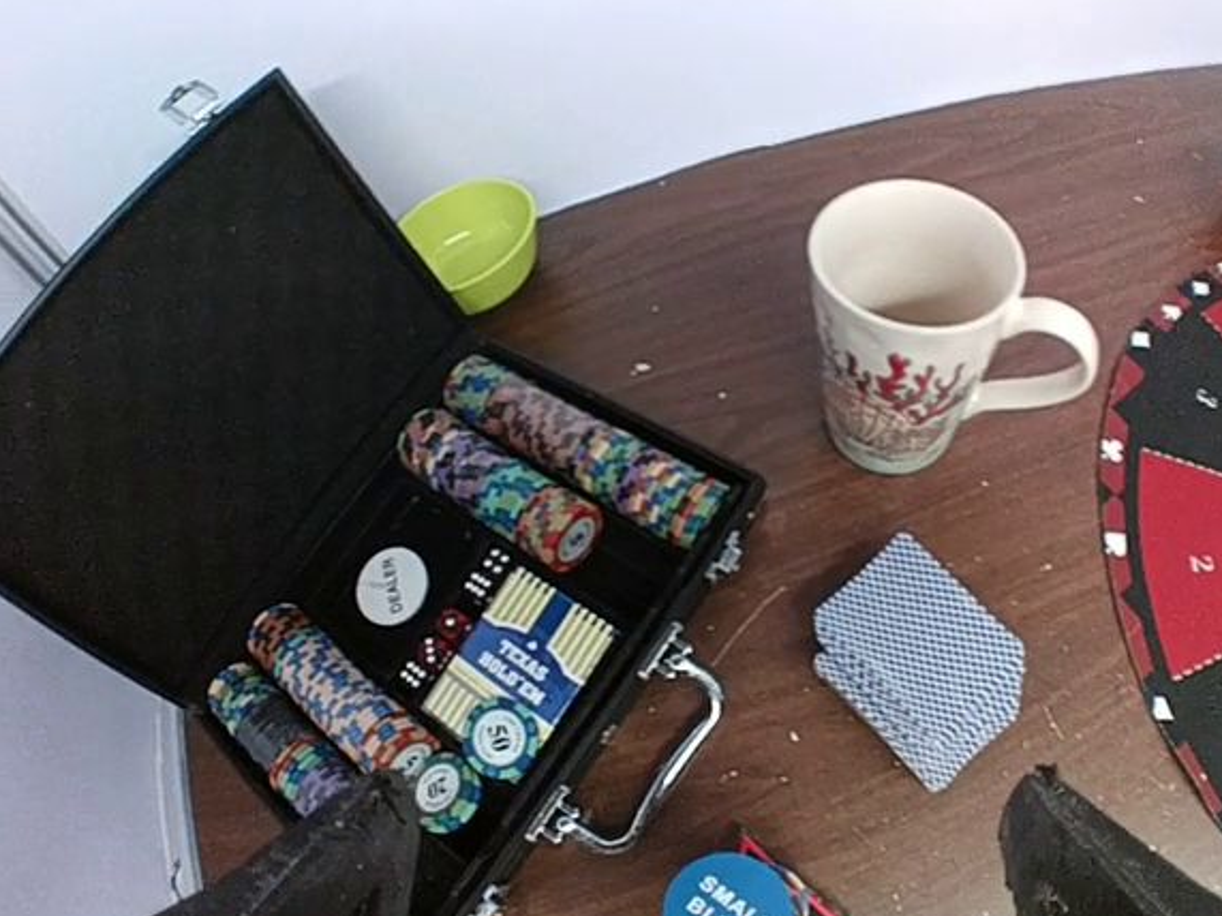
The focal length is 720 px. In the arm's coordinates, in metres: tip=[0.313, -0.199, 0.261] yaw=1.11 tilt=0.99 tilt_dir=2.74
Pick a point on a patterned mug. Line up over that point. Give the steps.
Patterned mug: at (921, 272)
Where the gripper would land: (763, 842)
Gap right in the picture ≈ 0.092 m
Gap up in the picture ≈ 0.251 m
Picture right, in the arm's axes = (cos(yaw), sin(yaw)) = (cos(1.11), sin(1.11)) = (0.445, 0.896)
Picture up, in the arm's axes = (-sin(yaw), cos(yaw)) = (-0.896, 0.445)
Move = gap right × picture right + gap up × picture up = 0.092 × (0.445, 0.896) + 0.251 × (-0.896, 0.445) = (-0.184, 0.194) m
Goal = tip + move = (0.313, -0.199) + (-0.184, 0.194) = (0.129, -0.005) m
Distance to move = √((-0.184)² + 0.194²) = 0.267 m
Lined up to begin with (within 0.02 m)? 0.267 ≥ 0.02, so no
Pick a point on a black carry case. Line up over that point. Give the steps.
Black carry case: at (212, 382)
Where the gripper would land: (763, 842)
Gap right in the picture ≈ -0.274 m
Gap up in the picture ≈ 0.195 m
Picture right, in the arm's axes = (cos(yaw), sin(yaw)) = (cos(1.11), sin(1.11)) = (0.445, 0.896)
Picture up, in the arm's axes = (-sin(yaw), cos(yaw)) = (-0.896, 0.445)
Move = gap right × picture right + gap up × picture up = -0.274 × (0.445, 0.896) + 0.195 × (-0.896, 0.445) = (-0.297, -0.159) m
Goal = tip + move = (0.313, -0.199) + (-0.297, -0.159) = (0.016, -0.358) m
Distance to move = √((-0.297)² + (-0.159)²) = 0.337 m
Lined up to begin with (within 0.02 m)? 0.337 ≥ 0.02, so no
